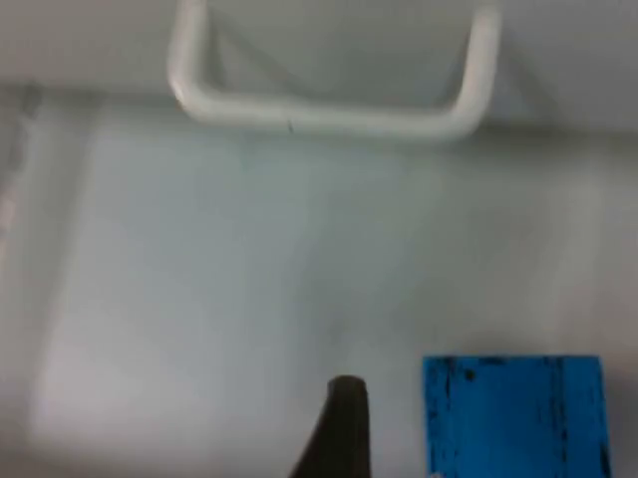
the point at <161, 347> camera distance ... 26 centimeters
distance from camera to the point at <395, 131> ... 15 centimeters
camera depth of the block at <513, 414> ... 19 centimeters
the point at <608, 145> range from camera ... 25 centimeters
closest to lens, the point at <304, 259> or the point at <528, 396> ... The point at <528, 396>
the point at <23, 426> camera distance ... 27 centimeters
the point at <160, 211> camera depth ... 27 centimeters
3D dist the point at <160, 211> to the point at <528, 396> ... 17 centimeters
